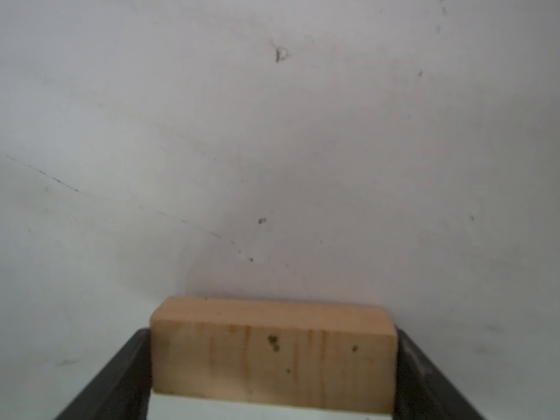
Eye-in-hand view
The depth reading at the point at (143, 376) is 0.093 m.
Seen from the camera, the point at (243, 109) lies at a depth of 0.095 m.
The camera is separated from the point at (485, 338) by 0.099 m.
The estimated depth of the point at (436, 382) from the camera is 0.077 m.
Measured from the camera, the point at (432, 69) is 0.085 m away.
